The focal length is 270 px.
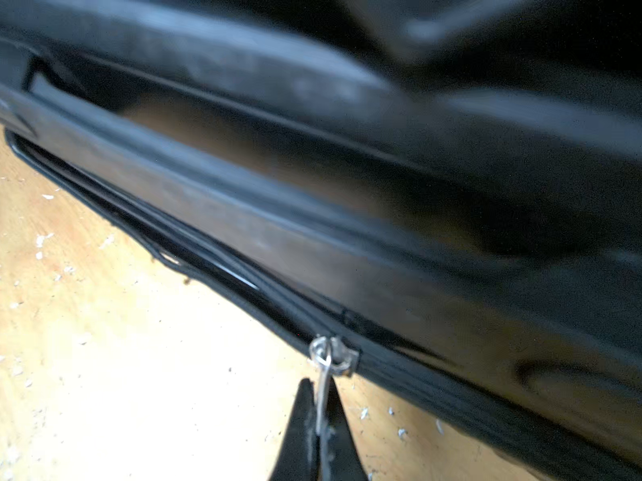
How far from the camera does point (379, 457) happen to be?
0.156m

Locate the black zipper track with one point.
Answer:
(439, 387)

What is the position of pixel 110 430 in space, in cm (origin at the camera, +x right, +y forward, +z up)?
(-12.7, 15.4, -10.7)

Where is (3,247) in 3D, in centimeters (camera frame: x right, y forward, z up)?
(-27.1, 21.1, -0.6)

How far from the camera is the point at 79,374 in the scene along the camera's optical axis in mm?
168

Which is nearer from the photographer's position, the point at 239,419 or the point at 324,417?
the point at 324,417

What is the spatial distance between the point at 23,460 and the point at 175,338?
0.316ft

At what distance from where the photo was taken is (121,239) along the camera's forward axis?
22.0 centimetres

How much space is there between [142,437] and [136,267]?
0.113 meters

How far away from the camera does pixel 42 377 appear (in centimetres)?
16.6

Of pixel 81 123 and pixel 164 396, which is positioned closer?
pixel 81 123

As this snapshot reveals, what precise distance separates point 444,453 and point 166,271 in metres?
0.218

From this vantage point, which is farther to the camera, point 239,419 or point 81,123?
point 239,419

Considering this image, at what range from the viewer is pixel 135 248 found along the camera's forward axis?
0.216m

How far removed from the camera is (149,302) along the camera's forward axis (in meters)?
0.194

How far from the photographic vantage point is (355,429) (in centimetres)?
16.2

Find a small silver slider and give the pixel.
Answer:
[341,358]

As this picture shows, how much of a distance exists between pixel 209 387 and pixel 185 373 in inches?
0.73

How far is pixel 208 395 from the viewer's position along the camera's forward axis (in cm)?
16.6
